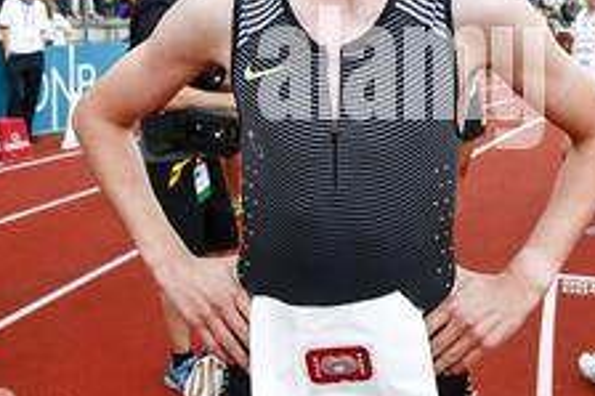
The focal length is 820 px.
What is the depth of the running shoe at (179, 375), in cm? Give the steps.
Edges: (193, 351), (175, 392)
True span across the view: about 20.0 cm
Apparent span = sqrt((193 - 175)^2 + (392 - 351)^2) = 45 px
Distance from the camera = focal length * true span / apparent span = 820 * 20.0 / 45 = 364.4 cm
